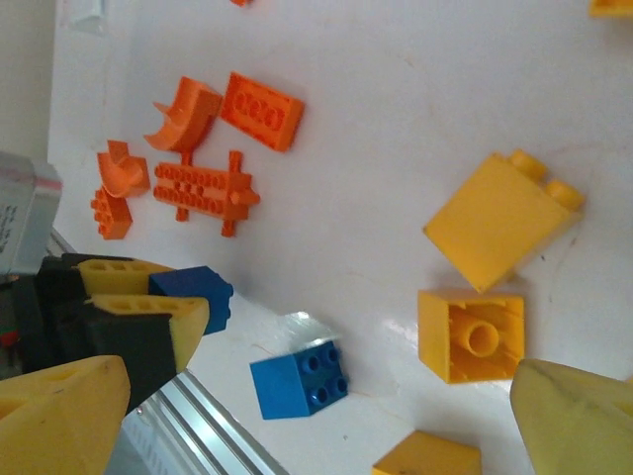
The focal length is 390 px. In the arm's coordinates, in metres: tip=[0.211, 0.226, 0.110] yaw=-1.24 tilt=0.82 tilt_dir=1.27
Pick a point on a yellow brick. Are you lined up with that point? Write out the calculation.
Yellow brick: at (471, 340)
Where the gripper would land if it went straight down: (440, 324)
Offset right in the image ≈ 0.008 m
Offset up in the image ≈ -0.007 m
Image right, in the arm's axes = (cos(yaw), sin(yaw)) = (cos(-1.24), sin(-1.24)) = (0.325, -0.946)
Image up, in the arm's axes = (-sin(yaw), cos(yaw)) = (0.946, 0.325)
Move = offset right * image right + offset up * image up = 0.008 * (0.325, -0.946) + (-0.007) * (0.946, 0.325) = (-0.004, -0.010) m
Target = tip + move = (0.211, 0.226) + (-0.004, -0.010) = (0.207, 0.216) m
Distance to move = sqrt((-0.004)^2 + (-0.010)^2) = 0.011 m
Lined up (within 0.02 m)? 0.011 < 0.02, so yes
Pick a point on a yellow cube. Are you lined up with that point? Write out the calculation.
Yellow cube: at (504, 215)
Where the gripper would land if it went straight down: (440, 324)
Offset right in the image ≈ 0.023 m
Offset up in the image ≈ 0.041 m
Image right, in the arm's axes = (cos(yaw), sin(yaw)) = (cos(-1.24), sin(-1.24)) = (0.325, -0.946)
Image up, in the arm's axes = (-sin(yaw), cos(yaw)) = (0.946, 0.325)
Move = offset right * image right + offset up * image up = 0.023 * (0.325, -0.946) + 0.041 * (0.946, 0.325) = (0.046, -0.008) m
Target = tip + move = (0.211, 0.226) + (0.046, -0.008) = (0.257, 0.218) m
Distance to move = sqrt(0.046^2 + (-0.008)^2) = 0.047 m
Lined up (within 0.02 m)? 0.047 >= 0.02, so no
